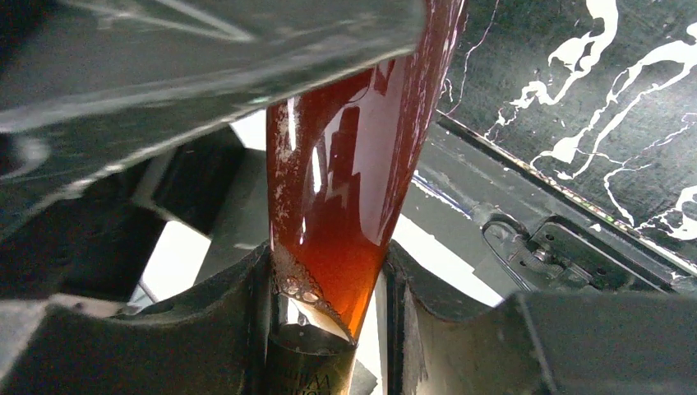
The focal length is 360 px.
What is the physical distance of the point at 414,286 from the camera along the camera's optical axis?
0.088 metres

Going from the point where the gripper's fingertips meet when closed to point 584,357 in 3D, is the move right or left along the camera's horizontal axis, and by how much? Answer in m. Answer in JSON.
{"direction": "right", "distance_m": 0.028}

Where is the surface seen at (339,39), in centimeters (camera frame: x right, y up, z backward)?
(-0.2, 2.9, -6.4)

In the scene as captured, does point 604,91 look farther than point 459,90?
No

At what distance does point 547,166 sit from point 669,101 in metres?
0.075

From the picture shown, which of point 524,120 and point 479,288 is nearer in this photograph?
point 524,120

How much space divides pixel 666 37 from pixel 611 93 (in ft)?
0.109

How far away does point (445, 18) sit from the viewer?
81mm

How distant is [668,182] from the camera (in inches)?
8.02

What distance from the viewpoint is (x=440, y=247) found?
1.206 ft

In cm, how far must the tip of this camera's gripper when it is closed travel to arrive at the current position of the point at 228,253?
4.8

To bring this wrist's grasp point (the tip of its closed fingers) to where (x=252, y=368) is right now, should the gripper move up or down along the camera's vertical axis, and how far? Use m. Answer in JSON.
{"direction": "down", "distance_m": 0.029}

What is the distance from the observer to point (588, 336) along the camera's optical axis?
0.032 meters

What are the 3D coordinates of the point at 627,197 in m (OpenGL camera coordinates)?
(0.176, 0.002, -0.223)

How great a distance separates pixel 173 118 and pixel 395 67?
4.7cm

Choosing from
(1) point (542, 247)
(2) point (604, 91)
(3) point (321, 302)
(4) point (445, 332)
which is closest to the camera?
(4) point (445, 332)

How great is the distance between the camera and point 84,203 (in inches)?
3.96

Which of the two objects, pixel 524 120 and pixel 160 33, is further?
pixel 524 120

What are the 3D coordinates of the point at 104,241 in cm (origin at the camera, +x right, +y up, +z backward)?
(-8.5, -1.4, -12.3)

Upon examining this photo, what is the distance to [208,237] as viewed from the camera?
0.164m

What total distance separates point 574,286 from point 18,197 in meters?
0.331

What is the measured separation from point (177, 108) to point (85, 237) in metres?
0.073

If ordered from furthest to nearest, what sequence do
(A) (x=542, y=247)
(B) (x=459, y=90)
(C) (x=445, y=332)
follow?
1. (A) (x=542, y=247)
2. (B) (x=459, y=90)
3. (C) (x=445, y=332)

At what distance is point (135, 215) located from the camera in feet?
0.431

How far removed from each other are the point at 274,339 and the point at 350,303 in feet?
0.094

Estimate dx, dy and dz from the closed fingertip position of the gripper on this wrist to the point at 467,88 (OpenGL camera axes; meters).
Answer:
(0.093, 0.099, -0.107)

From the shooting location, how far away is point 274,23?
6.3 centimetres
